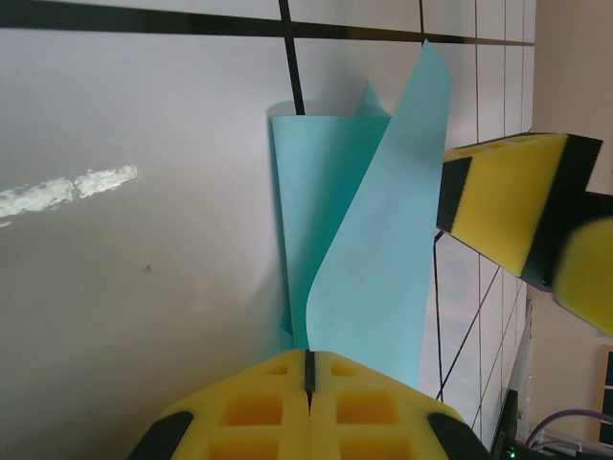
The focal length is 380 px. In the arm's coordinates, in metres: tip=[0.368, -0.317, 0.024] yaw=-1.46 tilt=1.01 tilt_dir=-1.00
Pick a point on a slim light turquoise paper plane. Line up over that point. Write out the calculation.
Slim light turquoise paper plane: at (362, 316)
Where the gripper would land: (270, 357)
Gap right in the image ≈ 0.016 m
Gap up in the image ≈ 0.010 m
Image right, in the arm's axes = (cos(yaw), sin(yaw)) = (cos(-1.46), sin(-1.46)) = (0.111, -0.994)
Image up, in the arm's axes = (-sin(yaw), cos(yaw)) = (0.994, 0.111)
Move = gap right × image right + gap up × image up = 0.016 × (0.111, -0.994) + 0.010 × (0.994, 0.111) = (0.012, -0.015) m
Goal = tip + move = (0.368, -0.317) + (0.012, -0.015) = (0.380, -0.332) m
Length of the move = √(0.012² + (-0.015)²) = 0.019 m
Lined up before the move (within 0.02 m)? 0.019 < 0.02, so yes
